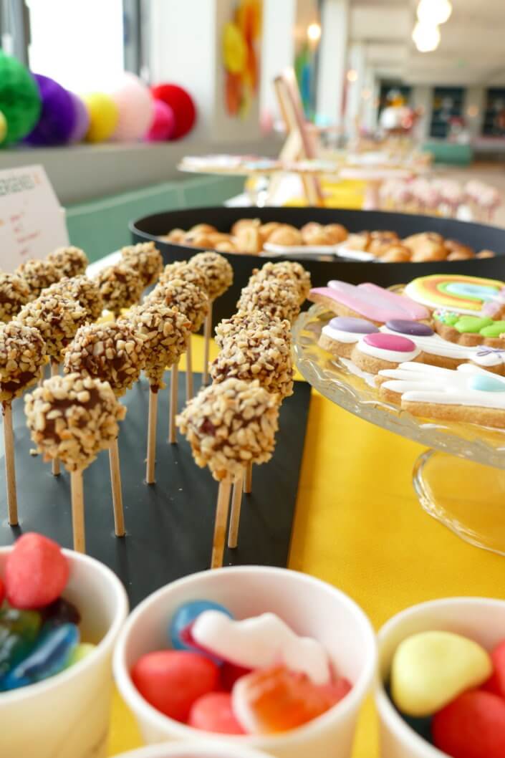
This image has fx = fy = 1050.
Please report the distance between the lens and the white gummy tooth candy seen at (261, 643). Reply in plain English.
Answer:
Its depth is about 32.8 cm.
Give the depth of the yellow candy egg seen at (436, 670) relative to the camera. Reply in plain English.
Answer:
Around 32.2 cm.
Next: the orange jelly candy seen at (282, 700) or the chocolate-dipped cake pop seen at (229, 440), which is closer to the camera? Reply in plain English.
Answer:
The orange jelly candy sits closer.
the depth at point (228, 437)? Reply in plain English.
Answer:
Its depth is about 39.8 cm.
